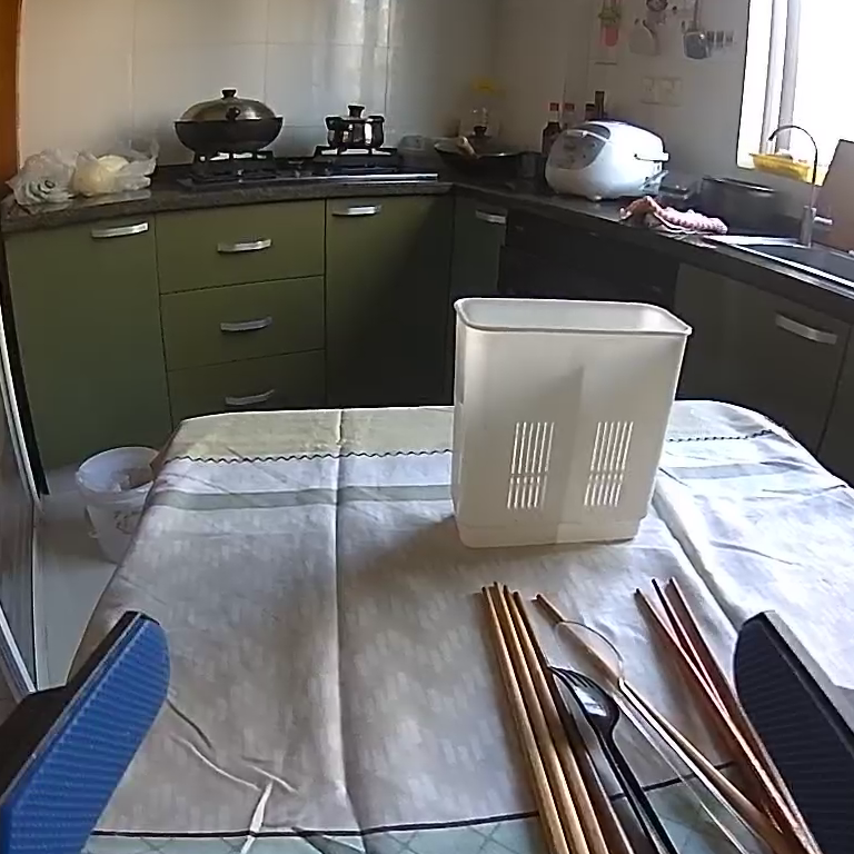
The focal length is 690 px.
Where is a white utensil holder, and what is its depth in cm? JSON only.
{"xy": [567, 420], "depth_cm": 41.9}
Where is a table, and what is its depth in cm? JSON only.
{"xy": [278, 593], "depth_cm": 40.5}
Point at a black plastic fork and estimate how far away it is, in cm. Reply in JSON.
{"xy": [623, 782], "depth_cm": 28.3}
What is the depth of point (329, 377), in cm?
200.7
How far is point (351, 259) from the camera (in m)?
1.872
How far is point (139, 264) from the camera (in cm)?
158.4
